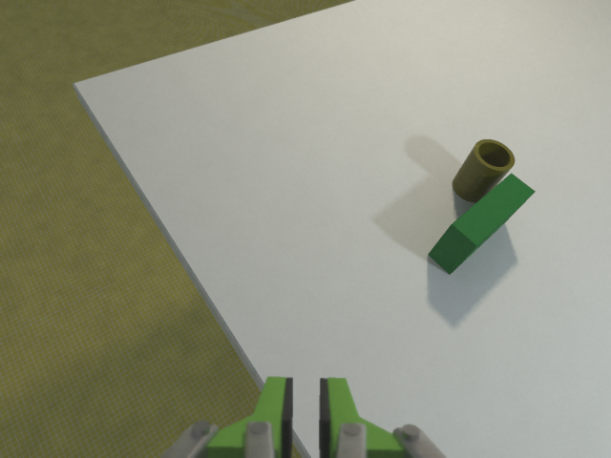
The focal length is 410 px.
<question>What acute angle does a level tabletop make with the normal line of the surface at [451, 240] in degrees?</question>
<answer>0°</answer>
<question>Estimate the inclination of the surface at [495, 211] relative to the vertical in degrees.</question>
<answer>90°</answer>
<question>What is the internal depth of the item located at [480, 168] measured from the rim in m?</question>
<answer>0.05 meters</answer>
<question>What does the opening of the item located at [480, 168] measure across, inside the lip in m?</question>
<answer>0.03 meters</answer>
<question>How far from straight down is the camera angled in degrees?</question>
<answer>33°</answer>
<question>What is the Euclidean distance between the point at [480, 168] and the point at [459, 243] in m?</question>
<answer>0.09 meters</answer>
